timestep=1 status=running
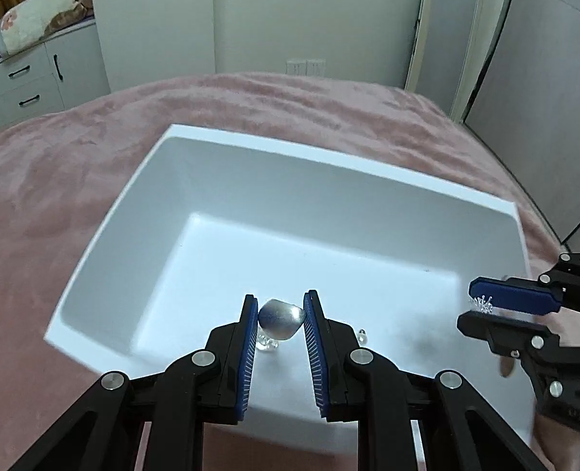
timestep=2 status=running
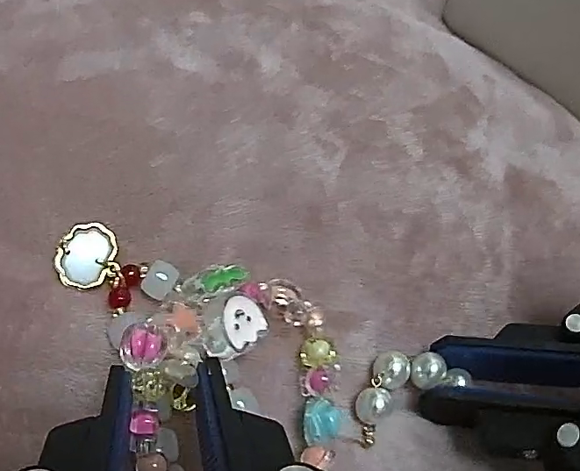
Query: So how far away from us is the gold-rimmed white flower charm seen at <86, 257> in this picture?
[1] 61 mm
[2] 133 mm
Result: [2] 133 mm
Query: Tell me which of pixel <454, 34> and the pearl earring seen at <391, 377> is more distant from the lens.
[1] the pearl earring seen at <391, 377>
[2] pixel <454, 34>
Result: [2] pixel <454, 34>
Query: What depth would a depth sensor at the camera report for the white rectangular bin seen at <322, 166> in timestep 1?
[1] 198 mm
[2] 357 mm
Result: [1] 198 mm
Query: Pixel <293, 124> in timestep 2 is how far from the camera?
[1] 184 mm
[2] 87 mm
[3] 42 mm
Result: [1] 184 mm
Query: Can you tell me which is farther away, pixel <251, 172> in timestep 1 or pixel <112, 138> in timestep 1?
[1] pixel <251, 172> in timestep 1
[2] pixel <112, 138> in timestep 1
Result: [2] pixel <112, 138> in timestep 1
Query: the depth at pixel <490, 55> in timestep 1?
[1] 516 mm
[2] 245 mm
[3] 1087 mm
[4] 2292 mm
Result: [3] 1087 mm
